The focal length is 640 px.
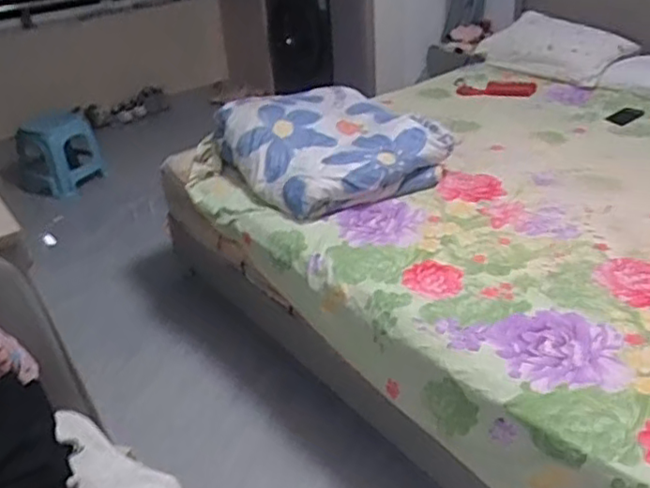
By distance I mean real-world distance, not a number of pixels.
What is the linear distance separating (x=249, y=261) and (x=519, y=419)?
85.3 cm

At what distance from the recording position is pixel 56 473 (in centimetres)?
76.5

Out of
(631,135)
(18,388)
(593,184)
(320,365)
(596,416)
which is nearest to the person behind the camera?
(18,388)

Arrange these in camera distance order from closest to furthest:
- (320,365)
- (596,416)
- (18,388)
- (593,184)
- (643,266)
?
(18,388), (596,416), (643,266), (320,365), (593,184)

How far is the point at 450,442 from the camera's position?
1234mm

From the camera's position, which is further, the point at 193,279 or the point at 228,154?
the point at 193,279

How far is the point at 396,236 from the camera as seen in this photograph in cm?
154.7

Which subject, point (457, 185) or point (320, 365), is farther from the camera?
point (457, 185)

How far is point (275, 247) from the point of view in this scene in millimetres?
1575

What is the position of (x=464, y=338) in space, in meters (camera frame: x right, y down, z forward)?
(0.269, 0.182, 1.231)

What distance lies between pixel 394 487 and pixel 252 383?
518 mm

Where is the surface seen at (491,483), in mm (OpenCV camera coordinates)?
(308, 445, 1186)

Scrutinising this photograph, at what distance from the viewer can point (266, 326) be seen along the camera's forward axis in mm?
1745

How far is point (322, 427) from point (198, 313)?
57.1 cm

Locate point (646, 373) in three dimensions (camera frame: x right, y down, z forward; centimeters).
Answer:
(56.4, 22.6, 112.0)

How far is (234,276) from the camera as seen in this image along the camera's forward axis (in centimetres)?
180.2

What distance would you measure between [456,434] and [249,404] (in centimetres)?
73.3

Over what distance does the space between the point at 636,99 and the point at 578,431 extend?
1463mm

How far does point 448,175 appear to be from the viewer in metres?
1.810

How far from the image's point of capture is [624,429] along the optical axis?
1.006m

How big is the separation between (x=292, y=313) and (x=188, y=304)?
52.0 cm

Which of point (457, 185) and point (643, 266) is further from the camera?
point (457, 185)

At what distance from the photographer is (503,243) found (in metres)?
1.506
